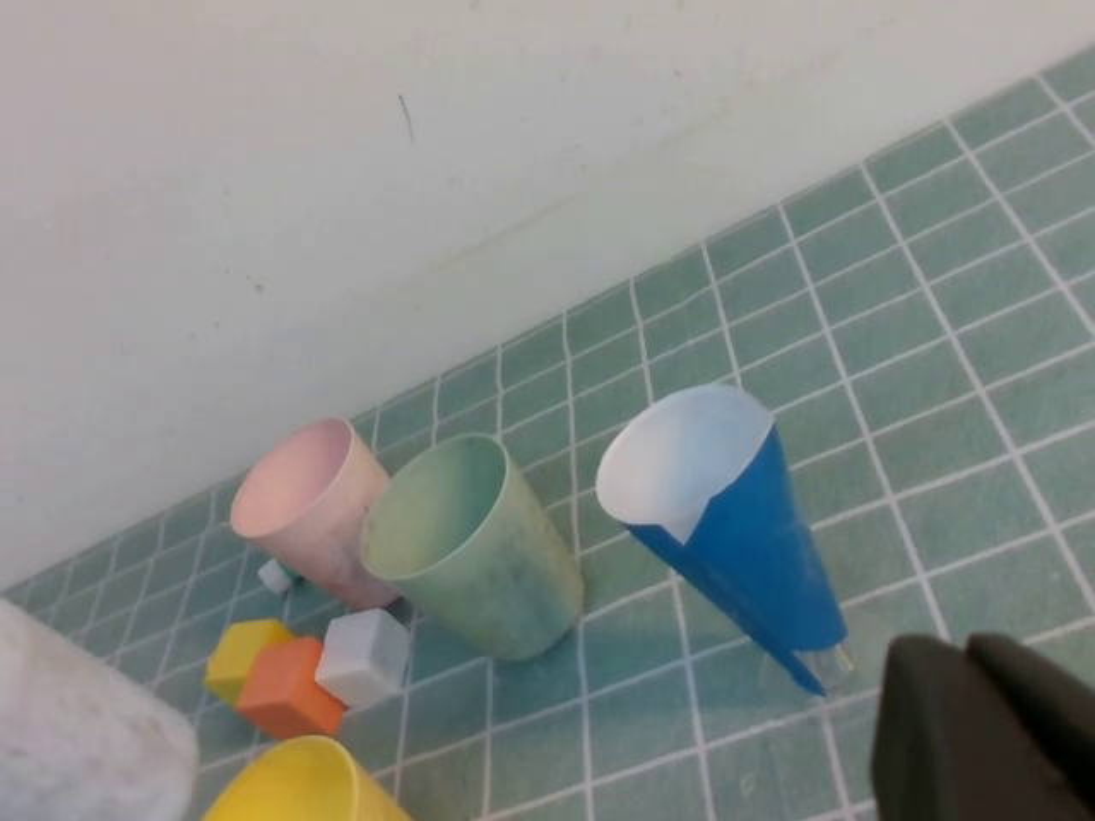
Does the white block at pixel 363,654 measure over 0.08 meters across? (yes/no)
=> No
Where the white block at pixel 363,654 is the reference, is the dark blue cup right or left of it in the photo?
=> Right
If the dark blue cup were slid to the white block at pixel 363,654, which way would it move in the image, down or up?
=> Down
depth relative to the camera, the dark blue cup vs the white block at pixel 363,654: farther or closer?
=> Closer
